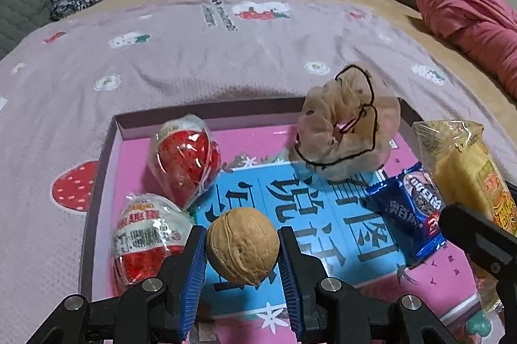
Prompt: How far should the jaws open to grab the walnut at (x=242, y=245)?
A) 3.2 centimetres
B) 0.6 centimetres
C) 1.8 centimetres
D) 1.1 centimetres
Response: A

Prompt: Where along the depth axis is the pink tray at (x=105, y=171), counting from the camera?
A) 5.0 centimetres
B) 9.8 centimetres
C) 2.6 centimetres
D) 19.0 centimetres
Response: D

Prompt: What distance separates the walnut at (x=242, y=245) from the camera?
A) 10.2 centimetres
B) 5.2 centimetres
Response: A

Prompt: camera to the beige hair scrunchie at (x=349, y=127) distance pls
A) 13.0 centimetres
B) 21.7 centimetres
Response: B

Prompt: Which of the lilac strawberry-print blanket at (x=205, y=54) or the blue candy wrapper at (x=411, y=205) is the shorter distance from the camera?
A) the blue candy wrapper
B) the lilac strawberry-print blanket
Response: A

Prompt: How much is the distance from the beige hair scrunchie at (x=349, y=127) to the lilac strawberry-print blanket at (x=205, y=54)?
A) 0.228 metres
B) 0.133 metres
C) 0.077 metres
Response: A

